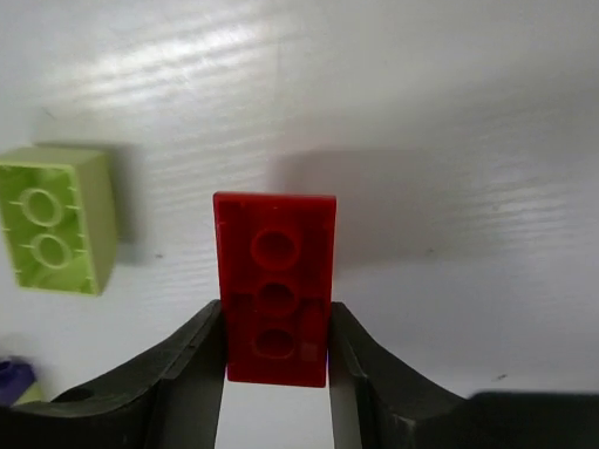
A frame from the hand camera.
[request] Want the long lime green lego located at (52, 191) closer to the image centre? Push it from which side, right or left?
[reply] left
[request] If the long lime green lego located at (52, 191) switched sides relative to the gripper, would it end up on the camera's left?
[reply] no
